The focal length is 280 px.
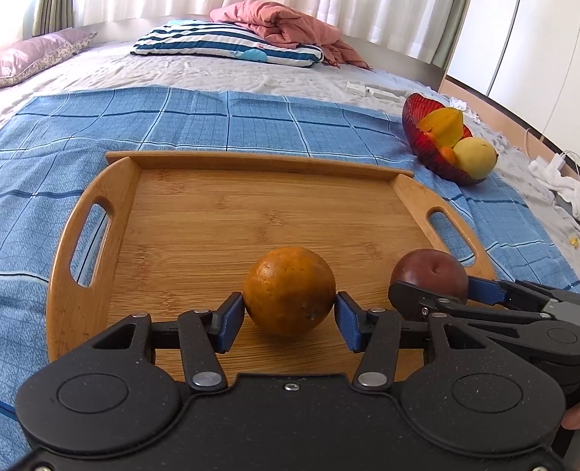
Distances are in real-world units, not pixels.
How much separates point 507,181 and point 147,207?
735 millimetres

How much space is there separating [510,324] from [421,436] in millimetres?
96

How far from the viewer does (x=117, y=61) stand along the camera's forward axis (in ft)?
2.207

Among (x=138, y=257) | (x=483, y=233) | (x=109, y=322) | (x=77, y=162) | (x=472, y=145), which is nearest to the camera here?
(x=109, y=322)

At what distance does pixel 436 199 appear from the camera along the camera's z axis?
30.0cm

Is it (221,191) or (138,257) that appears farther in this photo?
(221,191)

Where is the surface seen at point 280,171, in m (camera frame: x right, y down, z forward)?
(-0.010, -0.071, 0.306)

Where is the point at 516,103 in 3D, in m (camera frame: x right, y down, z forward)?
(1.068, -0.614, 0.887)

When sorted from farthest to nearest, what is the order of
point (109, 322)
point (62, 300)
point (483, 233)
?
point (483, 233) → point (109, 322) → point (62, 300)

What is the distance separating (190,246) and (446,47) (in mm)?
1943

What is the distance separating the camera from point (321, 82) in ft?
2.459

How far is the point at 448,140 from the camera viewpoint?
43.9cm

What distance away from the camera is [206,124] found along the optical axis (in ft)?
1.232

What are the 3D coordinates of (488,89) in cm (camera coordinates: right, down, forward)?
(102.7, -74.9, 103.2)

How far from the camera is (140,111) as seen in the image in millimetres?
369

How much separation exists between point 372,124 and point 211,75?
42.7cm

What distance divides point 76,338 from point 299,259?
0.139m

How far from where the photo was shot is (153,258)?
0.632ft

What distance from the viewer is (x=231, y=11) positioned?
844 mm

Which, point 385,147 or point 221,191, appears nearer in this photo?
point 221,191

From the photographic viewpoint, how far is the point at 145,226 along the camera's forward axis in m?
0.212

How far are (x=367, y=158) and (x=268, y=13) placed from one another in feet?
2.501

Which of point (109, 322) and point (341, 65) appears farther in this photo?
point (341, 65)
